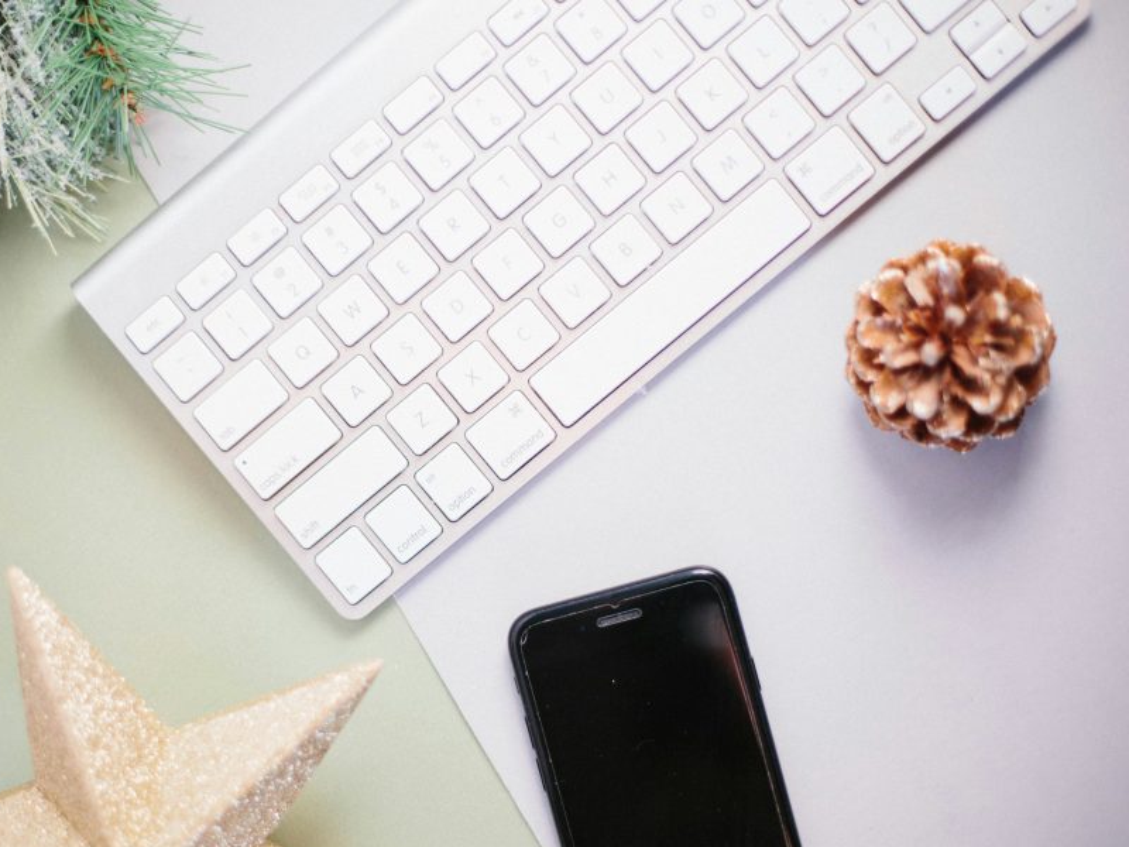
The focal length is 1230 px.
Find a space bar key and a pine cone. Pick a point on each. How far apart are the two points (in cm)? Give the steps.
Space bar key: at (669, 302), depth ≈ 35.4 cm
Pine cone: at (949, 346), depth ≈ 33.7 cm
Difference in the image plane ≈ 7.4 cm
Depth difference = 35.4 - 33.7 = 1.7 cm
Total distance = √(difference in the image plane² + depth difference²) = √(7.4² + 1.7²) = 7.6 cm
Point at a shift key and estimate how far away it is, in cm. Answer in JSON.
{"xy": [340, 487], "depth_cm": 35.7}
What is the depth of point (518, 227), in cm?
35.5
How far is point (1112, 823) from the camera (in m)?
0.37
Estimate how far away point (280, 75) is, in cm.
37.5
